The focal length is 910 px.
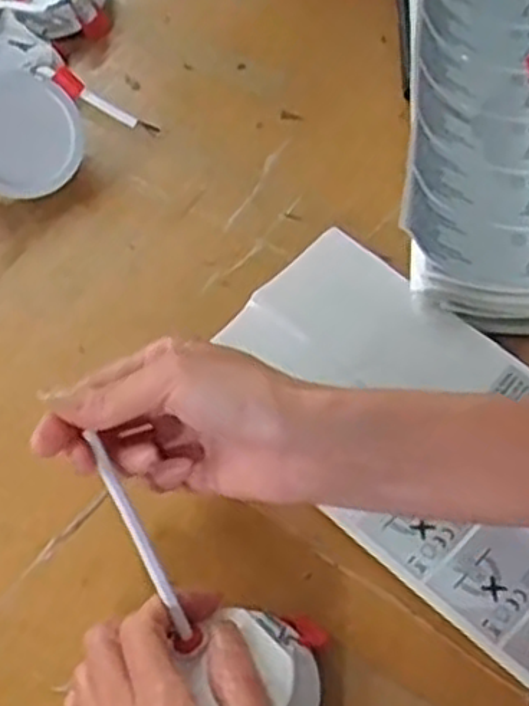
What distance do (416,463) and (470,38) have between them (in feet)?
1.09

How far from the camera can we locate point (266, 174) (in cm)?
56.2

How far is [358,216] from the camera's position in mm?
538

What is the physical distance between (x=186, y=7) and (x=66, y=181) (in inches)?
7.29

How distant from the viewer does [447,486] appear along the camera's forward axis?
0.37m

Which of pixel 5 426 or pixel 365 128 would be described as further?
pixel 365 128

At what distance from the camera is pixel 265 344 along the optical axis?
479 mm

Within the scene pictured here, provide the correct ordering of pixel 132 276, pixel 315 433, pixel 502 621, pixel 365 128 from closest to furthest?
1. pixel 315 433
2. pixel 502 621
3. pixel 132 276
4. pixel 365 128

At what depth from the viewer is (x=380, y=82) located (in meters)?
0.59

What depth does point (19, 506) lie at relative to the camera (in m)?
0.46

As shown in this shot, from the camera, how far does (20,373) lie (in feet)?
1.62

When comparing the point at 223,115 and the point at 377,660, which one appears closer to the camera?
the point at 377,660

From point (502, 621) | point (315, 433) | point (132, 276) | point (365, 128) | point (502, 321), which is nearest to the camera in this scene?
point (315, 433)

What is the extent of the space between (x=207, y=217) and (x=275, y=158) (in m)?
0.06

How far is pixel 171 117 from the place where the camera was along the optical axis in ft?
1.93

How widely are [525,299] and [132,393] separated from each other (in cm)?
22.1

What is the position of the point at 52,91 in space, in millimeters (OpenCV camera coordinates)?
(-127, -157, 545)

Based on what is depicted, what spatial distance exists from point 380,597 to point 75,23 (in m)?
0.44

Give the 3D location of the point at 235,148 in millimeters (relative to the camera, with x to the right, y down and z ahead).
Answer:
(-19, -130, 575)

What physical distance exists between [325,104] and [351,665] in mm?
354

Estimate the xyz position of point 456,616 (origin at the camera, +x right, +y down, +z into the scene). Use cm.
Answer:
(8.6, 11.7, 40.4)

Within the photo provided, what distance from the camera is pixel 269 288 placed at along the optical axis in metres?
0.49

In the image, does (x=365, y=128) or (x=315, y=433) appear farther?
(x=365, y=128)
